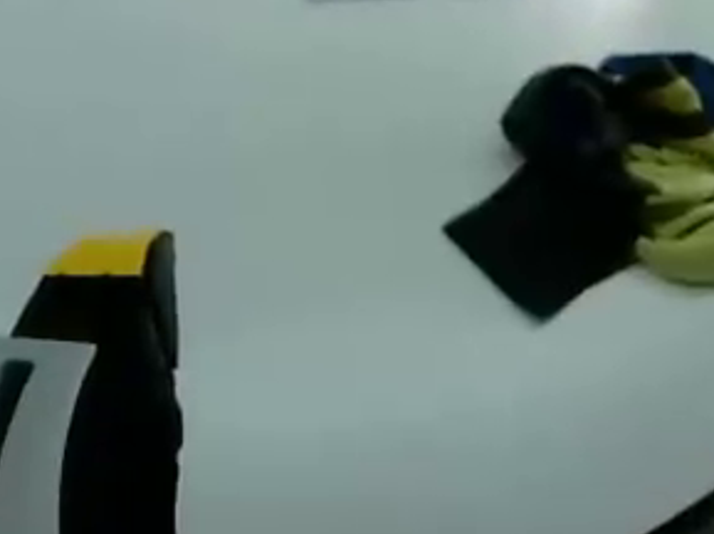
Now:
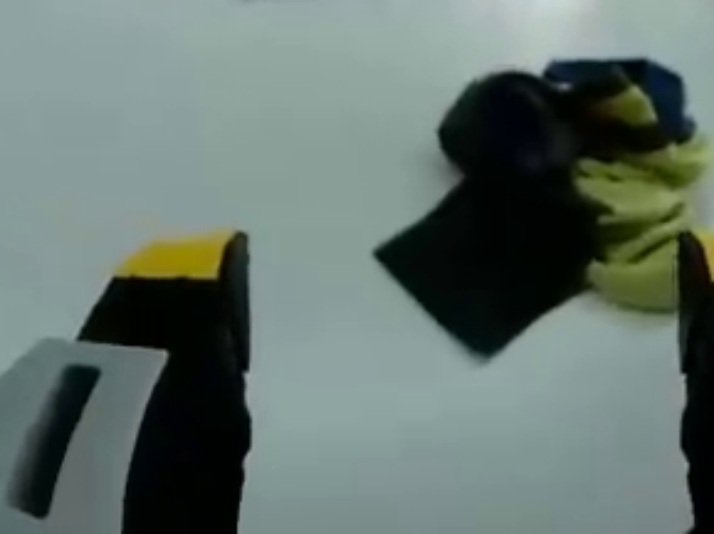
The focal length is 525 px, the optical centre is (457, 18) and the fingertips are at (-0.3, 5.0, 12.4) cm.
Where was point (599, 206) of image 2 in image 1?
[648, 187]
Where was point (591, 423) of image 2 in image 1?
[636, 383]
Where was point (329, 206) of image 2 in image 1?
[388, 193]
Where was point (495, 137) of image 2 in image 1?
[553, 126]
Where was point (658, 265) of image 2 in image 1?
[703, 242]
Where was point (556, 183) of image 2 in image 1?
[609, 166]
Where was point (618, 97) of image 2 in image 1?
[667, 88]
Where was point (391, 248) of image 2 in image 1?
[458, 224]
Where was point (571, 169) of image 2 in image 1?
[623, 153]
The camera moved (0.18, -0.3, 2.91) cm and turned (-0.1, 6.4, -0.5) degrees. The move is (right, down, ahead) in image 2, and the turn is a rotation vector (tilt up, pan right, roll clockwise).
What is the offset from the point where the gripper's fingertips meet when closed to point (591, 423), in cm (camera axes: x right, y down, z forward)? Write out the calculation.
Match in image 1: (636, 383)
Lens distortion: too large to triangulate
Depth by eye: about 17.9 cm
Right of the camera: about 6.1 cm
Down from the camera: about 18.4 cm
Offset = (right, down, depth) - fingertips = (6.1, 18.4, 17.9) - (-0.3, 5.0, 12.4) = (6.4, 13.4, 5.5) cm
Between the fingers? no
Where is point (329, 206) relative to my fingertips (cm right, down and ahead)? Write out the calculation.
Match in image 1: (388, 193)
Lens distortion: too large to triangulate
Depth by eye: about 29.2 cm
Right of the camera: about -7.6 cm
Down from the camera: about 11.2 cm
Offset = (right, down, depth) - fingertips = (-7.6, 11.2, 29.2) - (-0.3, 5.0, 12.4) = (-7.3, 6.2, 16.8) cm
Between the fingers? no
